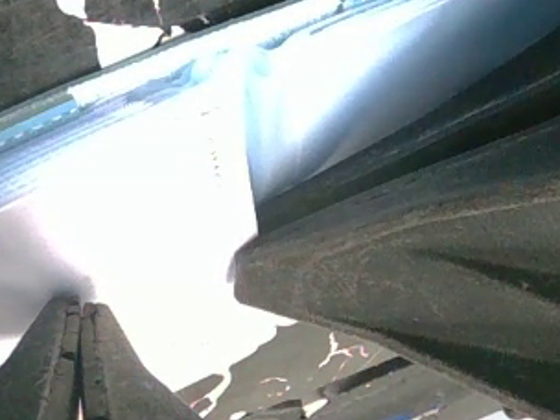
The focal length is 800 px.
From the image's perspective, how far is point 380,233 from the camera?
139 mm

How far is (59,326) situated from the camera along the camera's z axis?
120mm

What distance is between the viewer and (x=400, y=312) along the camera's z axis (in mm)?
154

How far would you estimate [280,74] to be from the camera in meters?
0.131

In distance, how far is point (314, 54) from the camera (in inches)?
5.18

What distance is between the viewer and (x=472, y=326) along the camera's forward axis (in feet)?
0.505

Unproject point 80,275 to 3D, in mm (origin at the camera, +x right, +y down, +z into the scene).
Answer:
(-36, 12, 141)

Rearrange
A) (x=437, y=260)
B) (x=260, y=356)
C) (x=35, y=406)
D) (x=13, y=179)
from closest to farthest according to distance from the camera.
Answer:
(x=35, y=406) < (x=13, y=179) < (x=437, y=260) < (x=260, y=356)

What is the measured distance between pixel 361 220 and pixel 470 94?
31mm

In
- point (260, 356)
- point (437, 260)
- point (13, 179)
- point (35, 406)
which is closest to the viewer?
point (35, 406)

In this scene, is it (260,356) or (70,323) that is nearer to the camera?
(70,323)

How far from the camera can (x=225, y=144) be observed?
5.31 inches

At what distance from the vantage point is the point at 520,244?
0.460 ft

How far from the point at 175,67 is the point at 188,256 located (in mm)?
44

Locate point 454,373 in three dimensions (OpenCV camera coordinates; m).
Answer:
(0.030, 0.030, 0.156)

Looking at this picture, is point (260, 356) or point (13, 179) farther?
point (260, 356)

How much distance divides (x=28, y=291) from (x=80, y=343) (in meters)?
0.028

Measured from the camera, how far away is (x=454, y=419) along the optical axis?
0.446m

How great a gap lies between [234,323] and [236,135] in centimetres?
6.4

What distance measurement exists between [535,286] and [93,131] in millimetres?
76

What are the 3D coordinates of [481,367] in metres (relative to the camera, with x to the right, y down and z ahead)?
(0.035, 0.028, 0.155)

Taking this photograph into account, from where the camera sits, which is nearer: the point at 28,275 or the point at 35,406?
the point at 35,406
